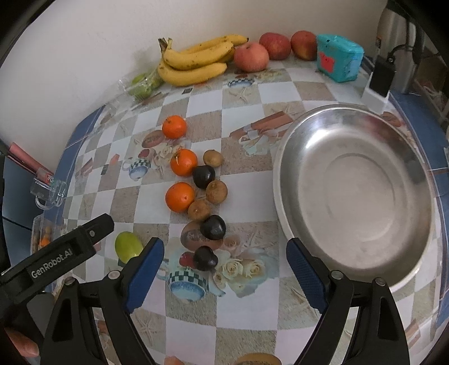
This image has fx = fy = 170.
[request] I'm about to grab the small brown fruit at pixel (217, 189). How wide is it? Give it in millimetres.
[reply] 24
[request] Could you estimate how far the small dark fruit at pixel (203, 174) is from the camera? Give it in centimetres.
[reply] 19.9
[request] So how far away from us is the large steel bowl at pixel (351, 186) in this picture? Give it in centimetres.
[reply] 16.3
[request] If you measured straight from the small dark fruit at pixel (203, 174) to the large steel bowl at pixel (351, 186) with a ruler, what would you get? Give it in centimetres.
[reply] 17.9
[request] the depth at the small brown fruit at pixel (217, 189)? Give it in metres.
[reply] 0.184
